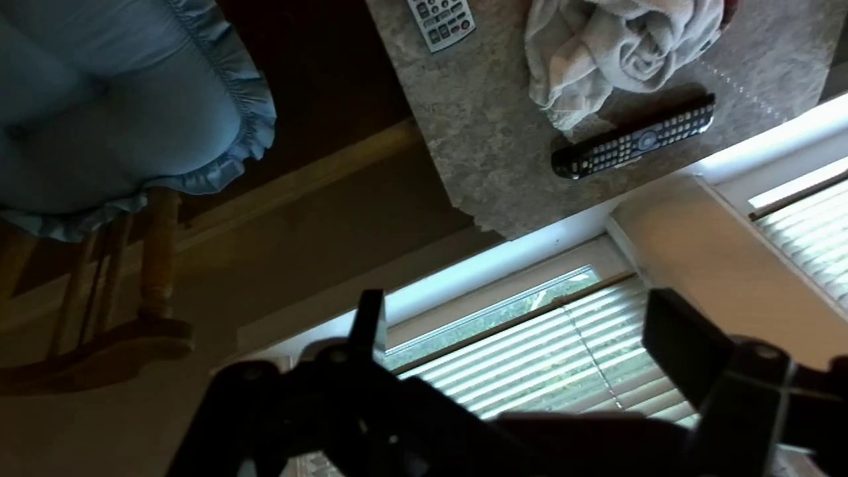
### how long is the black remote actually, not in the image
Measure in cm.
Best guess, 21.3 cm.

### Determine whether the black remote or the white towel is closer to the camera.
the white towel

